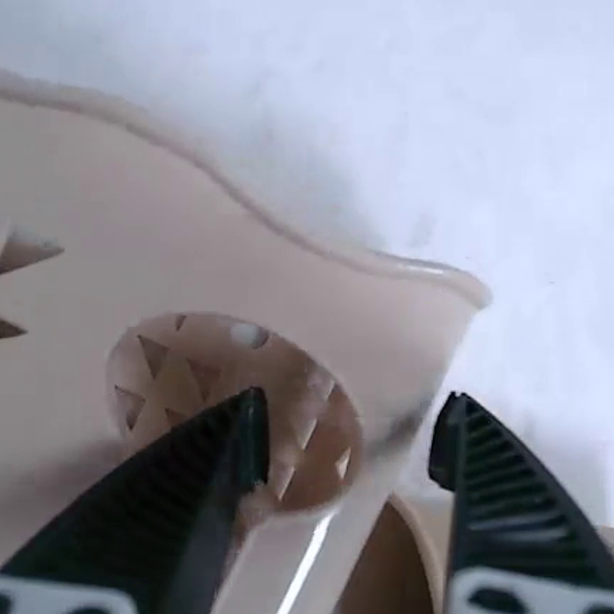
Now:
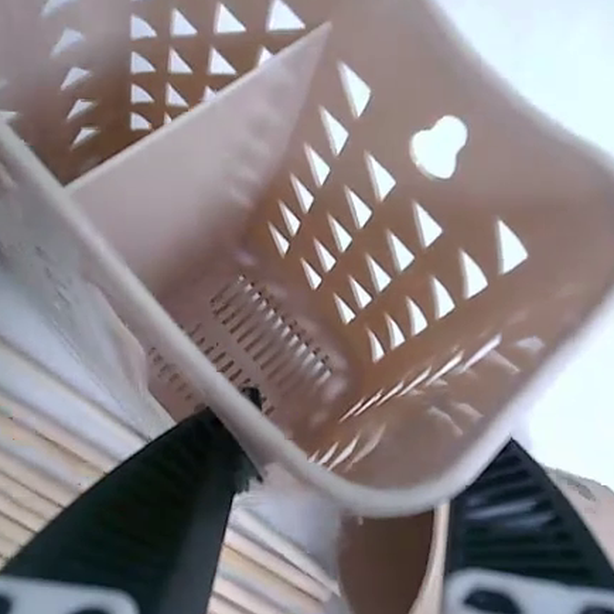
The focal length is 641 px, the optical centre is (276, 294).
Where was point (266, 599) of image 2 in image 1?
out of view
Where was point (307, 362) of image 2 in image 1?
hidden
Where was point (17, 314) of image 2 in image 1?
out of view
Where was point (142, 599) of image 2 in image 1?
on the gripper
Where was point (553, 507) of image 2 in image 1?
on the gripper
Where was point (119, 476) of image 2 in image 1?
on the gripper
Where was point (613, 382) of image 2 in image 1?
out of view
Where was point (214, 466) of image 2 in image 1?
on the gripper
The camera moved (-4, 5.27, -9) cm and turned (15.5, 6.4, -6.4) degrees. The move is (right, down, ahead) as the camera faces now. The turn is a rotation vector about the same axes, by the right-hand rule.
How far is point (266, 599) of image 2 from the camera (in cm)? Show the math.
In image 1: out of view, so can't triangulate
Estimated depth ≈ 25.2 cm
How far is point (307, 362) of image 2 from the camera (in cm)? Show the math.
In image 1: hidden, so can't triangulate
Estimated depth ≈ 24.1 cm
